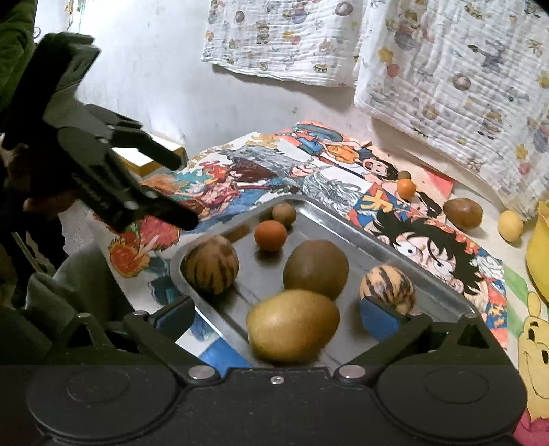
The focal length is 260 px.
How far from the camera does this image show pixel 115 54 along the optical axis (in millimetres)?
1017

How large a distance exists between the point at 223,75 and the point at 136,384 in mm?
825

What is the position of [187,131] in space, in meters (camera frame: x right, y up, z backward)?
(-0.364, 0.425, -0.928)

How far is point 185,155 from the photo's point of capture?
3.343 feet

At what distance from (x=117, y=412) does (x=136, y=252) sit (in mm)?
253

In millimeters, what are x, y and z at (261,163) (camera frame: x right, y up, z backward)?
(-26, 120, -407)

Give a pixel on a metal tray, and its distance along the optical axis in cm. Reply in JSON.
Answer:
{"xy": [370, 237], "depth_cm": 29.1}

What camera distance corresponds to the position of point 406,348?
0.206 feet

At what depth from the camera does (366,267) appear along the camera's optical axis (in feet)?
0.890

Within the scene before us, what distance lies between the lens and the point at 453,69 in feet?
0.970

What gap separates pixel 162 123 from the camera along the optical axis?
3.368 ft

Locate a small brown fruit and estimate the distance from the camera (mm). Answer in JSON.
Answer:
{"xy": [284, 214], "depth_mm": 298}

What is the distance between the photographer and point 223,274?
208mm

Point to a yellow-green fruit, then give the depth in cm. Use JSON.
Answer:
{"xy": [291, 324], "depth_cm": 16.0}

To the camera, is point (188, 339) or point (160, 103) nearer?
point (188, 339)

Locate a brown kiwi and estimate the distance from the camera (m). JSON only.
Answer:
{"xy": [315, 269], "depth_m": 0.207}

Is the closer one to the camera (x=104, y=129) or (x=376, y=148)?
(x=104, y=129)

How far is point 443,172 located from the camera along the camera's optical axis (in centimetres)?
42.1

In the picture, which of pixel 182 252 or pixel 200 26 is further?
pixel 200 26

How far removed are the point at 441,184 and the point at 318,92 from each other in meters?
0.341

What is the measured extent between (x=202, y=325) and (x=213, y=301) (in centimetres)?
2.6
